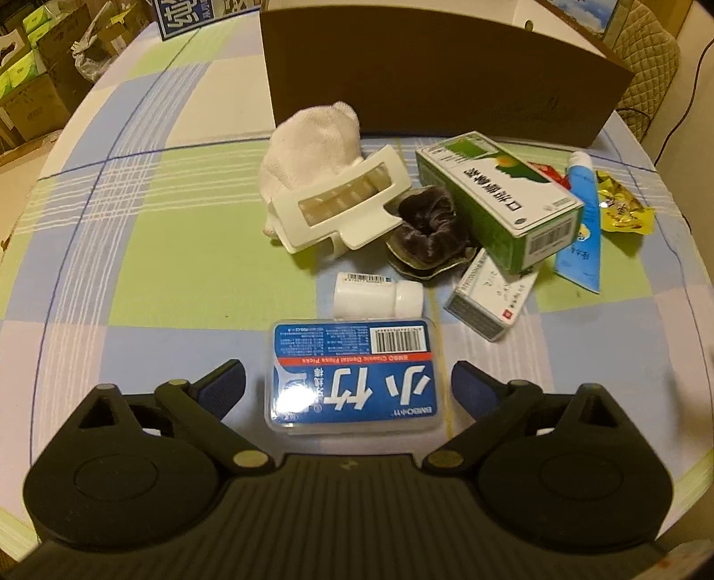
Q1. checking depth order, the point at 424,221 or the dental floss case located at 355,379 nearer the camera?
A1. the dental floss case located at 355,379

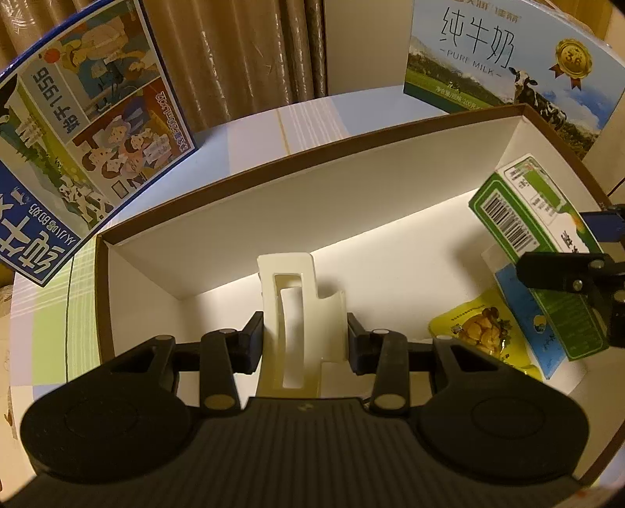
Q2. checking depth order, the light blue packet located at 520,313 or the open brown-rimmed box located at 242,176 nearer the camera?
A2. the open brown-rimmed box

